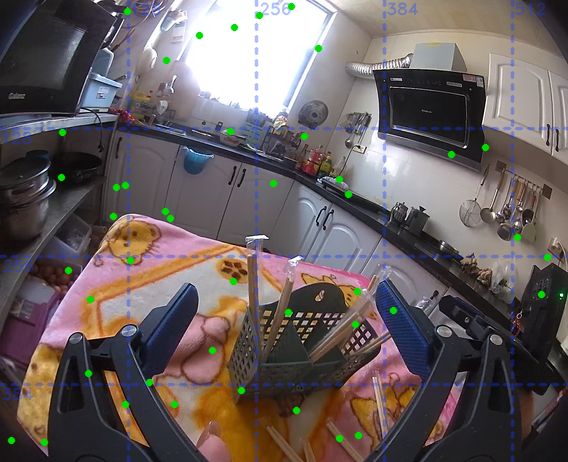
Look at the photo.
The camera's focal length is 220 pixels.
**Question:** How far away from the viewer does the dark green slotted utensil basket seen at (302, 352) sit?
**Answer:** It's roughly 21.6cm from the lens.

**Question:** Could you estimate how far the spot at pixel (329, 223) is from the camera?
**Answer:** 121.0cm from the camera.

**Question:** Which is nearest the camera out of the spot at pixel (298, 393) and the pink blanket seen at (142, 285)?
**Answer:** The closer one is the spot at pixel (298, 393).

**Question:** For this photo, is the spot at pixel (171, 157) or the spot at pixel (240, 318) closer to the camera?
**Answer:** The closer one is the spot at pixel (240, 318).

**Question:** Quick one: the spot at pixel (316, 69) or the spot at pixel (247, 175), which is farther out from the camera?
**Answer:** Probably the spot at pixel (316, 69).

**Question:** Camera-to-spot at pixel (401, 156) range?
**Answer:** I'd say 142.9cm.

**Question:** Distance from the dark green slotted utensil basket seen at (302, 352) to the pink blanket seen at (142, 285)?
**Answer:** 28.9cm

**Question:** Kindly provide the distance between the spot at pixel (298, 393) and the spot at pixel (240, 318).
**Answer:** Estimated: 15.8cm.

